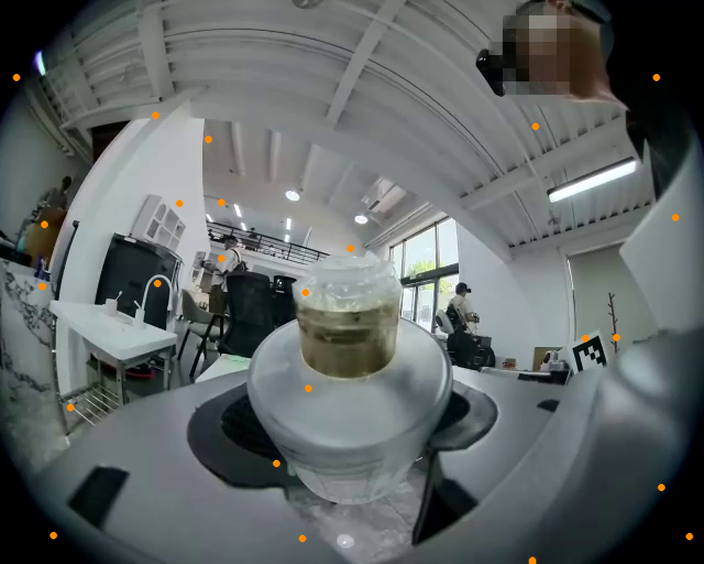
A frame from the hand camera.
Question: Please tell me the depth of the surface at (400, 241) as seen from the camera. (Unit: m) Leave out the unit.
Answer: 6.44

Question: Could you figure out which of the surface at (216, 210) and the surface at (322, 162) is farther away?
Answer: surface at (216, 210)

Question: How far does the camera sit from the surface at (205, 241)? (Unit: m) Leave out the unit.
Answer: 3.26

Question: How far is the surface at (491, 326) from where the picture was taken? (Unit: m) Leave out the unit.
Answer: 2.66

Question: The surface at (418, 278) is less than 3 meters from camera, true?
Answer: Nope.

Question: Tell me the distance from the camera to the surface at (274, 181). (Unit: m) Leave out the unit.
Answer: 6.07

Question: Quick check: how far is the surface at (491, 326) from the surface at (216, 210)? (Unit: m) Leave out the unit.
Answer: 9.98

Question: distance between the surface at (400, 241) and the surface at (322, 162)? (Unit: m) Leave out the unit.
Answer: 4.17

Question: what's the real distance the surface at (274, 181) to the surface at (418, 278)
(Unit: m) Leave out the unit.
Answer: 6.91

